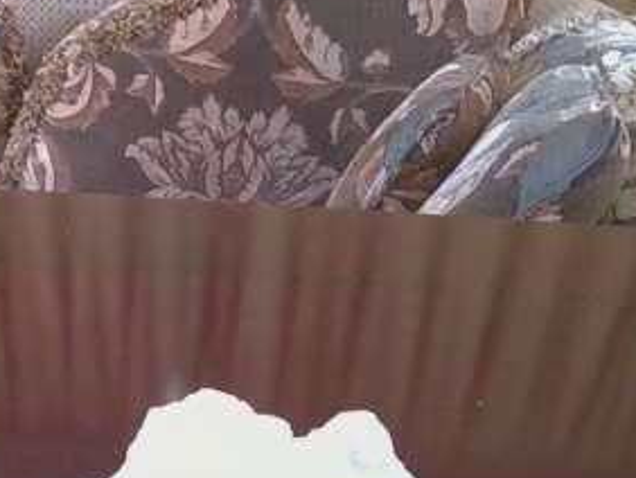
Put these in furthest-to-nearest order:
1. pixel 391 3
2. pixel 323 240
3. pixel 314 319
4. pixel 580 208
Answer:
pixel 391 3, pixel 580 208, pixel 323 240, pixel 314 319

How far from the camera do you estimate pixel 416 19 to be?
1.256 meters

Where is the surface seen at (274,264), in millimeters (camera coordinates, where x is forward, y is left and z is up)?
(363, 18, -11)

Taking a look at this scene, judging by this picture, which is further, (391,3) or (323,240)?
(391,3)

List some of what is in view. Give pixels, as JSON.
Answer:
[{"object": "white crumpled scrap", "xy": [235, 458]}]

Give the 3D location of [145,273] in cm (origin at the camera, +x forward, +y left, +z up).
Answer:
(34.4, 6.8, -1.4)

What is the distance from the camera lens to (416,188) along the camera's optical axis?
39.39 inches

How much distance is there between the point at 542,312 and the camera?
356mm

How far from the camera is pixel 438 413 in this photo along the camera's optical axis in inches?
11.20

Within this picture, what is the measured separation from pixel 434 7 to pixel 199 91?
1.097 feet

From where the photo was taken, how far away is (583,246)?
0.416 m

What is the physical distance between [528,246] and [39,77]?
3.370 ft

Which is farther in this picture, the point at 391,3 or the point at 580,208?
the point at 391,3

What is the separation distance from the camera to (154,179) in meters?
1.269

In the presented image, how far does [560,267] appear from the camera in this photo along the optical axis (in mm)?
394

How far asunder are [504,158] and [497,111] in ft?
0.788

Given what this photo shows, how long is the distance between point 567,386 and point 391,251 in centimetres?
10.5

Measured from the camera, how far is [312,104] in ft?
4.185
